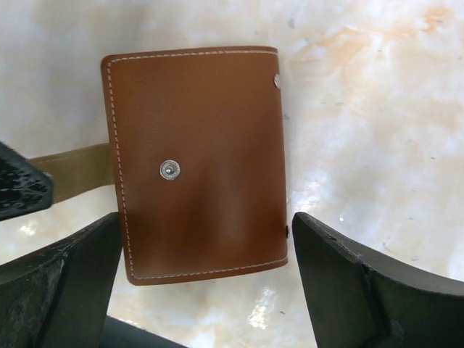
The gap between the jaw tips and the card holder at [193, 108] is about 5 cm.
